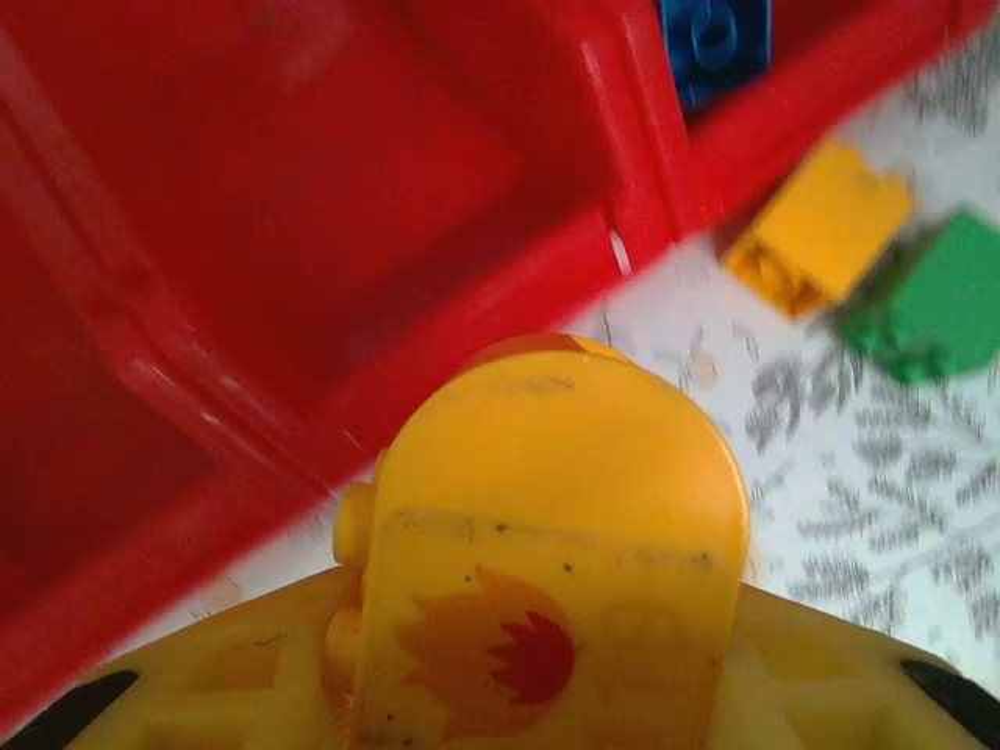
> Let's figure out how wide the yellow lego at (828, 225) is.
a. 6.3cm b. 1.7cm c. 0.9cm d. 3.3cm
d
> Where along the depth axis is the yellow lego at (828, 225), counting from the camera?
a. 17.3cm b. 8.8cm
a
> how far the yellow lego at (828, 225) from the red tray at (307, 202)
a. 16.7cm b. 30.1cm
a
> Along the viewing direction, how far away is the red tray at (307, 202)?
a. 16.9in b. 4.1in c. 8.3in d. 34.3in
c
